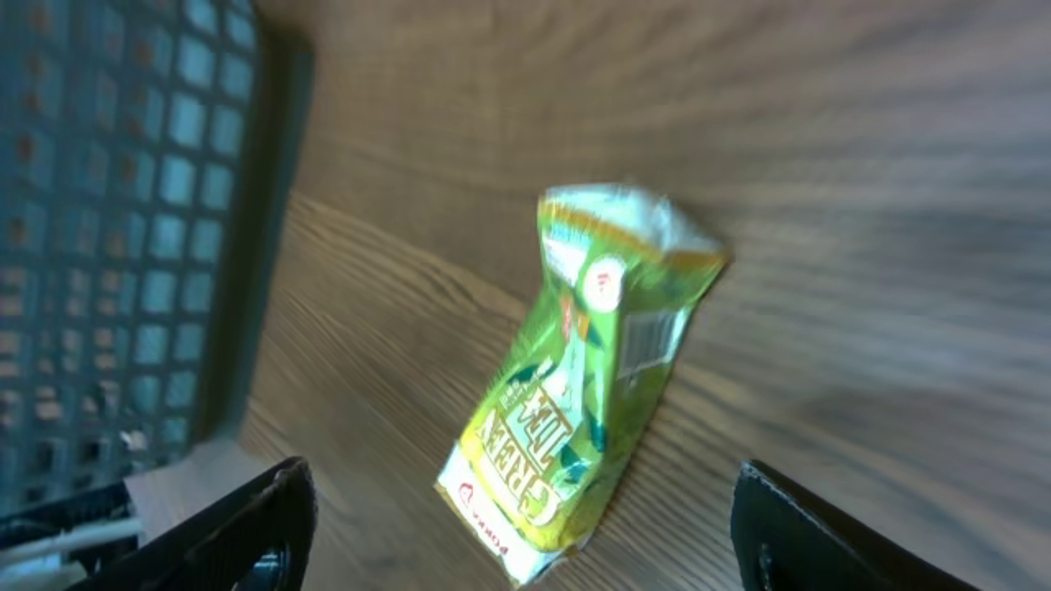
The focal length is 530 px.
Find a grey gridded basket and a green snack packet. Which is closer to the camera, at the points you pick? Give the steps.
Grey gridded basket: at (155, 87), depth: about 30.3 cm
Green snack packet: at (633, 263), depth: about 14.6 cm
Compare the depths: 14.6 < 30.3
Closer: green snack packet
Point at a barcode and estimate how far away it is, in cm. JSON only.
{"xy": [651, 334], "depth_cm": 16.4}
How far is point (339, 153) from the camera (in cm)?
34.4
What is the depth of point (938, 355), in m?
0.139
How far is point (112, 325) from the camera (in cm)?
33.2
